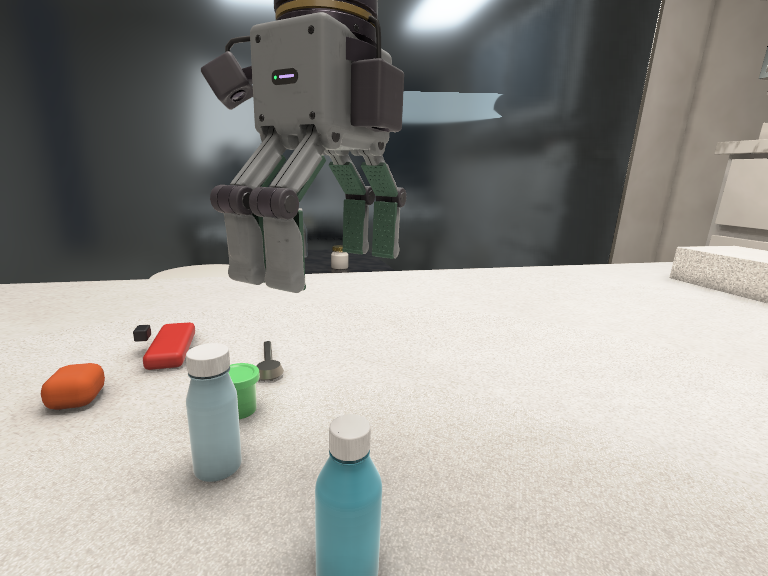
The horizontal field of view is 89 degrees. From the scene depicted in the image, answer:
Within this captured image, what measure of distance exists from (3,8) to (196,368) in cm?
217.2

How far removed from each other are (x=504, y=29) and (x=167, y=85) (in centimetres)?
176.9

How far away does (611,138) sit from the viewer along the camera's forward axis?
8.362 ft

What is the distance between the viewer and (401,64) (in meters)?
2.040

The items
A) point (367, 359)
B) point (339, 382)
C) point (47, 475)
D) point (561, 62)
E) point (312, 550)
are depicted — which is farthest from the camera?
point (561, 62)

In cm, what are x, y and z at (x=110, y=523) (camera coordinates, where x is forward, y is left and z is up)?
(30.5, 21.5, -18.5)

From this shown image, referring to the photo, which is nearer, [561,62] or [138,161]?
[138,161]

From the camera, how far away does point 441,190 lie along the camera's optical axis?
2.298m

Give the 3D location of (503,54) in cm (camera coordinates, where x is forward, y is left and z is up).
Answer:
(218.6, -67.2, 131.3)

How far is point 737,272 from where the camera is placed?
1049 mm

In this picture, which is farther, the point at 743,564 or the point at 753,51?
the point at 753,51

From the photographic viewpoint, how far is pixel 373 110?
0.226 m

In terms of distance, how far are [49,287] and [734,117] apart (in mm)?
3528

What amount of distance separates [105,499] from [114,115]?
1.963m

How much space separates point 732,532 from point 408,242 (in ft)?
6.780

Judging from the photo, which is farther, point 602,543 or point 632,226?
point 632,226

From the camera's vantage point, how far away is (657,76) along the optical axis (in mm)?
2552

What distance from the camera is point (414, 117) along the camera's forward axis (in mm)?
2135

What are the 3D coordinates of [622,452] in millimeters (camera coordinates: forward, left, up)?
(411, -253, -174)

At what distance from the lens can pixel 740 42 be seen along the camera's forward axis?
240.5cm

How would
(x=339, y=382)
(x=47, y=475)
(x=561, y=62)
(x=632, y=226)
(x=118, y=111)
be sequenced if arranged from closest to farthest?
1. (x=47, y=475)
2. (x=339, y=382)
3. (x=118, y=111)
4. (x=561, y=62)
5. (x=632, y=226)

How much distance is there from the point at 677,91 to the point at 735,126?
0.427 metres

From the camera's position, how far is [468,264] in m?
2.490
